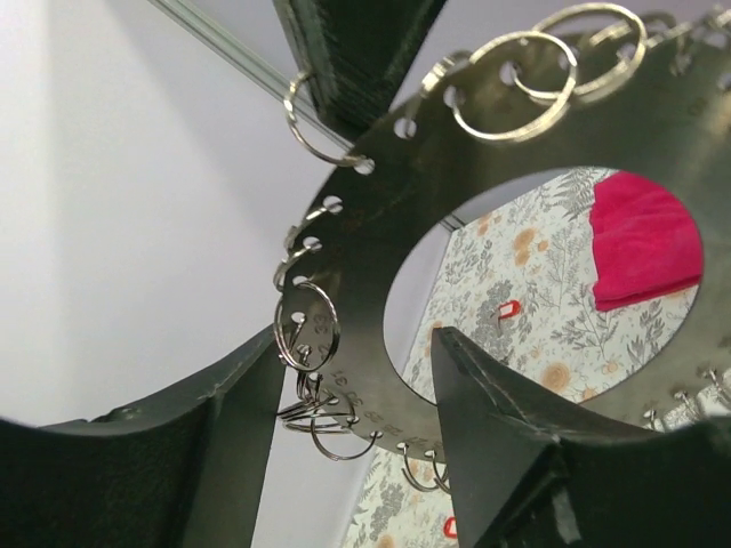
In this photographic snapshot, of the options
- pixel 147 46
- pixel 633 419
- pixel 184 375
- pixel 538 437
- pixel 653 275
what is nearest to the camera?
pixel 538 437

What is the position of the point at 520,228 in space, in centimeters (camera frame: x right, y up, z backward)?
(25.8, 8.7, -75.2)

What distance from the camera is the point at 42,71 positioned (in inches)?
26.04

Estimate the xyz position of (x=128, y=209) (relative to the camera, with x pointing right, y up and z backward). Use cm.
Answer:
(-36.7, 10.8, -67.3)

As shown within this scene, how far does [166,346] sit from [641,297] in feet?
2.041

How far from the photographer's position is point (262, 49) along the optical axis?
80.9 centimetres

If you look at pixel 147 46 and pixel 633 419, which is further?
pixel 147 46

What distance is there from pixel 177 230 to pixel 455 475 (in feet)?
2.255

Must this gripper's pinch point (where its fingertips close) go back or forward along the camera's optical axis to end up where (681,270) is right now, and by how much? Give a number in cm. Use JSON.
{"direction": "forward", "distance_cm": 28.4}

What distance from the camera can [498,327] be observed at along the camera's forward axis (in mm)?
652

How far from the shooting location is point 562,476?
5.2 centimetres

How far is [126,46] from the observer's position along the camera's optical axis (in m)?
0.734

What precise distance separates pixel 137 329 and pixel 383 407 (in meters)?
0.606

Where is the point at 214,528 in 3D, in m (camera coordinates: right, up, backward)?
(-0.028, -0.045, -0.079)

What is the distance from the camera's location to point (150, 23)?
765 mm

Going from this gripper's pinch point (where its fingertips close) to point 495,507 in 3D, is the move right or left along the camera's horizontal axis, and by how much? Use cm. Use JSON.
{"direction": "right", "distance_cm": 2.6}

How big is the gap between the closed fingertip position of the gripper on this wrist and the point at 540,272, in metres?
0.553

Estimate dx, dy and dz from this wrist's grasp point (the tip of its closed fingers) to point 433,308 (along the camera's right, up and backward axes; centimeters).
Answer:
(12.8, -3.6, -70.1)

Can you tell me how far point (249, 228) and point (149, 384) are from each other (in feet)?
0.964

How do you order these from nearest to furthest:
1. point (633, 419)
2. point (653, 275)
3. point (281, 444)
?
point (633, 419) → point (653, 275) → point (281, 444)

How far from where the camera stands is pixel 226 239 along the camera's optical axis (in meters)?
0.739

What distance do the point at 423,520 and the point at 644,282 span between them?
38.8 cm

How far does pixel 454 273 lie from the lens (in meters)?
0.864

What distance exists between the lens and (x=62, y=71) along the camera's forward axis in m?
0.674

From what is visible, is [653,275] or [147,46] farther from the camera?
[147,46]

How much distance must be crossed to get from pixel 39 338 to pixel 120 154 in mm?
298
